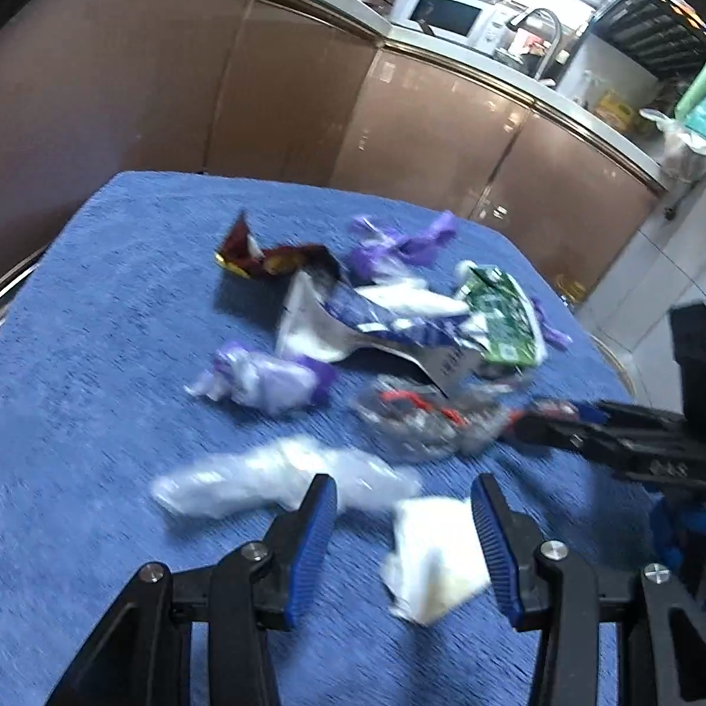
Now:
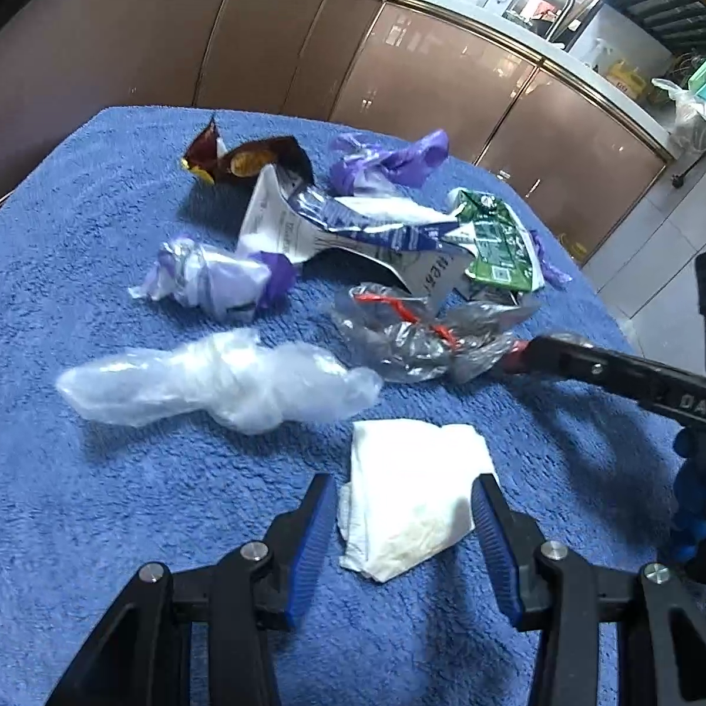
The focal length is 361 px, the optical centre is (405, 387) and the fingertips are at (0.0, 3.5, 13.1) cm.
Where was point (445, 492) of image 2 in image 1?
[470, 553]
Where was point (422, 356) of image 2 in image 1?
[436, 438]
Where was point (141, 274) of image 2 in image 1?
[191, 369]
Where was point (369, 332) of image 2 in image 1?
[394, 423]
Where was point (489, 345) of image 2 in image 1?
[490, 421]
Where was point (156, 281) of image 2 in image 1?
[213, 383]
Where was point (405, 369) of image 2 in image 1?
[423, 449]
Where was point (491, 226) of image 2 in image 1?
[497, 301]
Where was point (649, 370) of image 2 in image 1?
[618, 444]
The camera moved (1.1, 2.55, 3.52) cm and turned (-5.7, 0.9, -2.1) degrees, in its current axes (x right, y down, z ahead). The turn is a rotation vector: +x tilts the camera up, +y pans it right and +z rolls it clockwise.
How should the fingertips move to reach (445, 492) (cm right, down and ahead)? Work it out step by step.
Match in image 1: (470, 553)
Lens distortion: too large to triangulate
Depth ≈ 13.3 cm
Right of the camera = (x - centre x) × depth / focal length = (445 - 405) × 13.3 / 361 = 1.5 cm
Down from the camera = (y - centre y) × depth / focal length = (492 - 387) × 13.3 / 361 = 3.9 cm
From the fingertips = (right, down, depth) - fingertips = (1.5, 3.9, 13.3) - (0.0, 3.5, 13.1) = (1.5, 0.4, 0.2) cm
If I closed now, would that point be between the fingertips? yes
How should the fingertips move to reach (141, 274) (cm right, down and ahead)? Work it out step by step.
Match in image 1: (191, 369)
Lens distortion: too large to triangulate
Depth ≈ 14.4 cm
Right of the camera ≈ -13.7 cm
Down from the camera ≈ -5.9 cm
From the fingertips = (right, down, depth) - fingertips = (-13.7, -5.9, 14.4) - (0.0, 3.5, 13.1) = (-13.7, -9.4, 1.3) cm
If I closed now, would that point be between the fingertips? no
